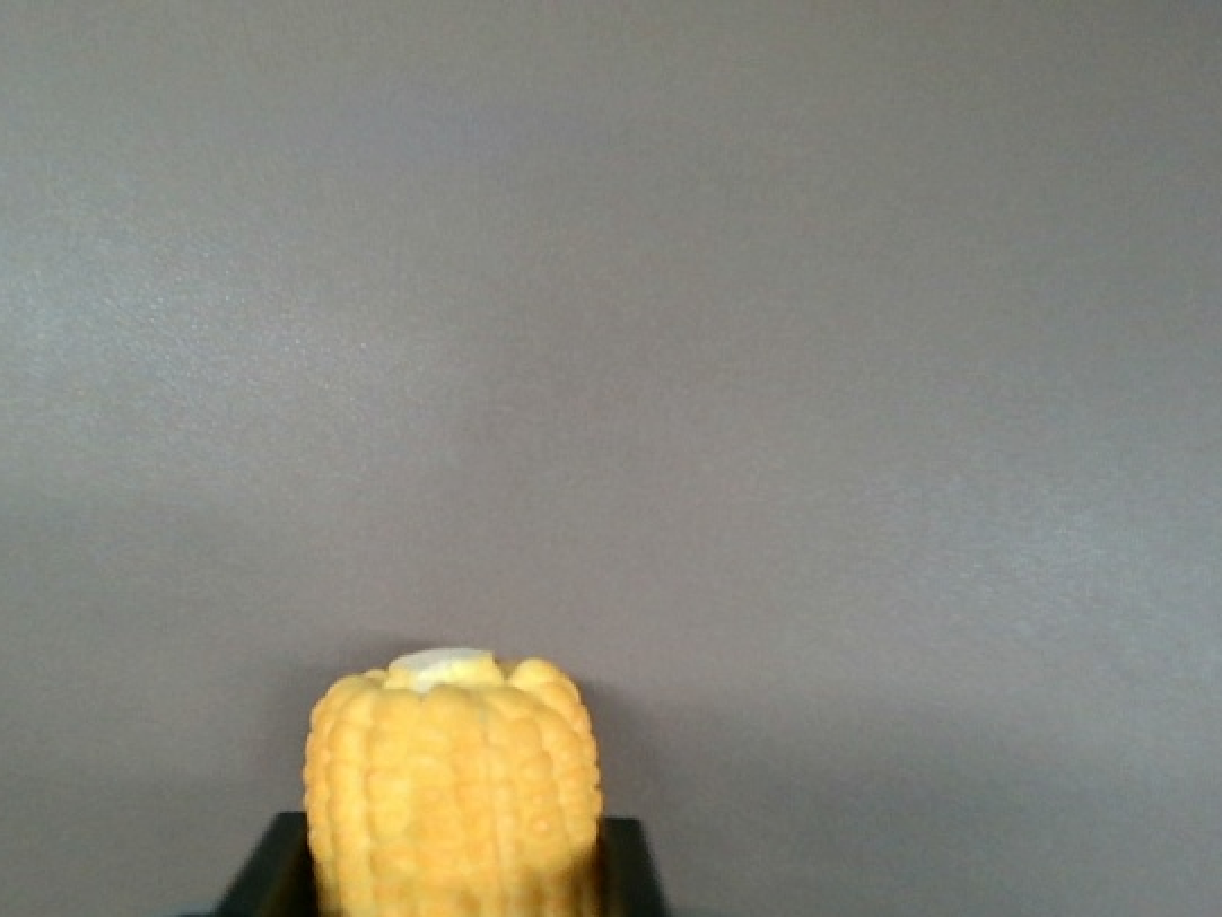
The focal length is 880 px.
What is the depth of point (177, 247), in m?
0.172
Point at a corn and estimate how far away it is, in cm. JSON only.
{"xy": [452, 778], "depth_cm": 13.9}
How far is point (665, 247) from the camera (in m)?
0.172
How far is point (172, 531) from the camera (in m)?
0.172
